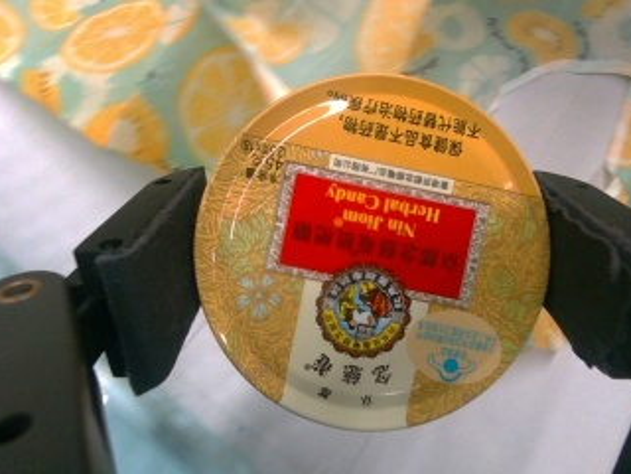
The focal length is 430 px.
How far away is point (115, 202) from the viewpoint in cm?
21.3

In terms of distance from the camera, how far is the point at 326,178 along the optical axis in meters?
0.074

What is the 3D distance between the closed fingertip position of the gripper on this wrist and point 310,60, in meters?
0.165

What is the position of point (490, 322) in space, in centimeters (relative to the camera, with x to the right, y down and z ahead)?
(3.1, 1.5, 7.5)

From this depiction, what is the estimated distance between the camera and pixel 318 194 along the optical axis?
7.4 centimetres

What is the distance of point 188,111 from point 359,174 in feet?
0.567

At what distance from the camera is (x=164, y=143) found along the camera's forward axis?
0.707 ft

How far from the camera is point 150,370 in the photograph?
7.0 cm

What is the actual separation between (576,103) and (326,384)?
263mm

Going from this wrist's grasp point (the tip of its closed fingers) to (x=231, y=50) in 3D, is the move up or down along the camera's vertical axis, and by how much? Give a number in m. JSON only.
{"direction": "up", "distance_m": 0.098}

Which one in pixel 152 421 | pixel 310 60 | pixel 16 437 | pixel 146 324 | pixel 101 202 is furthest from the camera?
pixel 310 60

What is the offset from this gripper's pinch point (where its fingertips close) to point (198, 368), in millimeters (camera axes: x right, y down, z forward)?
(-63, 64, 88)

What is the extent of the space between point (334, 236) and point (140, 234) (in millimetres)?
31

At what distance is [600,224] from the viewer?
6.6 centimetres

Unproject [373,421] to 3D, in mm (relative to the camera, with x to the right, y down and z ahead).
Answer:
(10, 33, 76)

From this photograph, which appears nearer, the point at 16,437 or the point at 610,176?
the point at 16,437

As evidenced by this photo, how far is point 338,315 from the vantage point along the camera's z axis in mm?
74

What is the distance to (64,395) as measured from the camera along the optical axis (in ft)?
0.152

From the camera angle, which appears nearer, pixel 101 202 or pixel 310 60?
pixel 101 202

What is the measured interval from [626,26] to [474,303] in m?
0.286

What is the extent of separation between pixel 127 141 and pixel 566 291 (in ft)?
0.668

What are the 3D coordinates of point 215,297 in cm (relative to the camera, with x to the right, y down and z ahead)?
(-1.7, 1.0, 7.5)

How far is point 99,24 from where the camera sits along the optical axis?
0.770 ft

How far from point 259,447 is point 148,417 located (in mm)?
49

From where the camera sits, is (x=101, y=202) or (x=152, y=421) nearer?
(x=152, y=421)

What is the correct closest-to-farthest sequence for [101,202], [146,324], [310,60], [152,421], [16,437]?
[16,437] → [146,324] → [152,421] → [101,202] → [310,60]

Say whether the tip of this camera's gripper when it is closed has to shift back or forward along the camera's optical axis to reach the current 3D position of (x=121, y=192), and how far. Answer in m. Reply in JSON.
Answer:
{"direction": "forward", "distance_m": 0.106}
